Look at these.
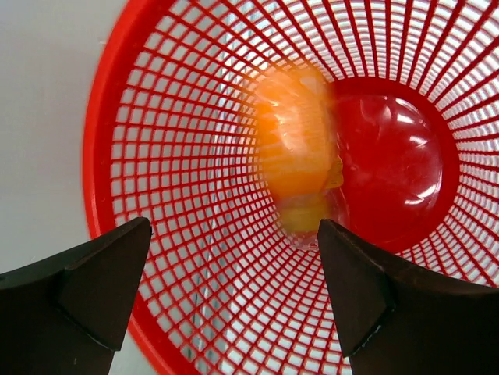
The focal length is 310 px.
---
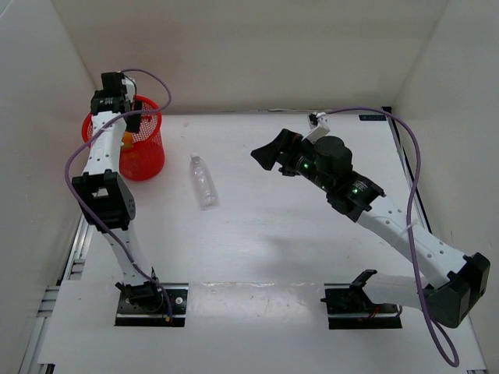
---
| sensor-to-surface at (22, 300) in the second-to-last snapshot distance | 6.6 centimetres |
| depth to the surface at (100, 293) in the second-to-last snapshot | 10.1 centimetres |
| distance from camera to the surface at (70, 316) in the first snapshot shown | 8.4 centimetres |
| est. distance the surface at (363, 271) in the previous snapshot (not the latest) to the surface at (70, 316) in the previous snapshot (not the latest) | 8.5 centimetres |
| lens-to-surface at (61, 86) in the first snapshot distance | 36.6 centimetres |
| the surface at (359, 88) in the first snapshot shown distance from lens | 28.4 centimetres |
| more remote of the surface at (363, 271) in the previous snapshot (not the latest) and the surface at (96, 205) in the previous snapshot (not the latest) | the surface at (96, 205) in the previous snapshot (not the latest) |
